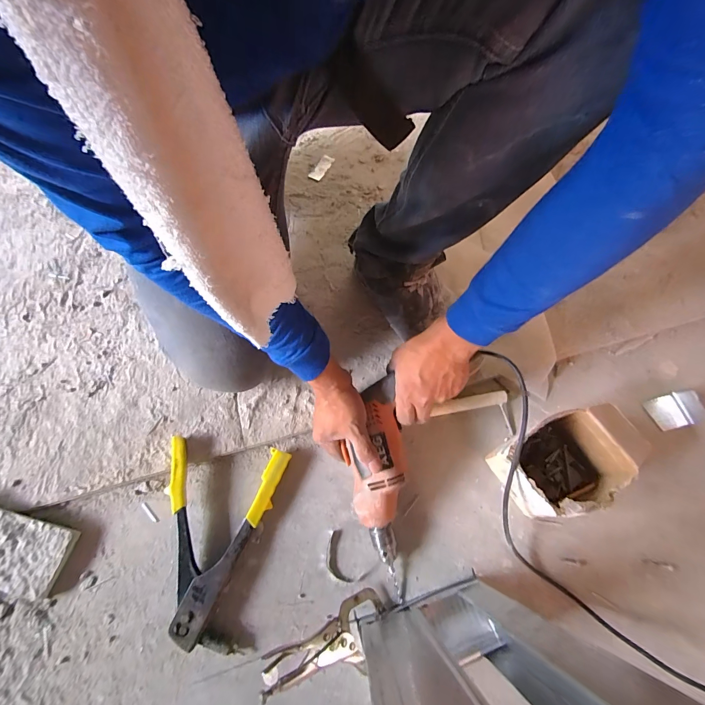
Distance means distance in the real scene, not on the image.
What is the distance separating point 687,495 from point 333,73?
2.359 ft

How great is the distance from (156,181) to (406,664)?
525 millimetres

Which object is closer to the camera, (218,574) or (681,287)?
(218,574)

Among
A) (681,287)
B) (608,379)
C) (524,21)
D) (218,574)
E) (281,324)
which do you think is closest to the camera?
(524,21)

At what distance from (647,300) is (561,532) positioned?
0.447 m

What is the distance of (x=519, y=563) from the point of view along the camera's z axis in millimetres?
469

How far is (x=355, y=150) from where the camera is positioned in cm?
79.5

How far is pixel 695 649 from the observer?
0.447m

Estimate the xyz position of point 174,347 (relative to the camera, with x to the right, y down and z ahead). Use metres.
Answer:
(-0.225, -0.006, 0.435)

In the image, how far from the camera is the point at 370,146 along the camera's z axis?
0.781 m

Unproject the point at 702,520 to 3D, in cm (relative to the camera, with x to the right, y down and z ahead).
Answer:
(50.5, 24.2, 49.8)

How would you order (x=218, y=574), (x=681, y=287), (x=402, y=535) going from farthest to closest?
(x=681, y=287) > (x=402, y=535) > (x=218, y=574)

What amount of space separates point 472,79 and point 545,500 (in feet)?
1.429

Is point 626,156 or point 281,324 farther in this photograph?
point 281,324

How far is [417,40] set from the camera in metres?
0.259

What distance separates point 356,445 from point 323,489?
0.387 ft

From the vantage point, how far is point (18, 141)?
0.193m

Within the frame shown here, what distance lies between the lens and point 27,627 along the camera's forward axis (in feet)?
1.380

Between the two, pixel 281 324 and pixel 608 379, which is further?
pixel 608 379

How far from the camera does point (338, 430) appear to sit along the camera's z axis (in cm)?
44.1

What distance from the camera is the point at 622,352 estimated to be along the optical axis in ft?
1.949

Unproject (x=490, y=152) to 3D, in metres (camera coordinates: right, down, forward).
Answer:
(0.114, -0.165, 0.284)

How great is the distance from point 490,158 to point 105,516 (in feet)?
2.081
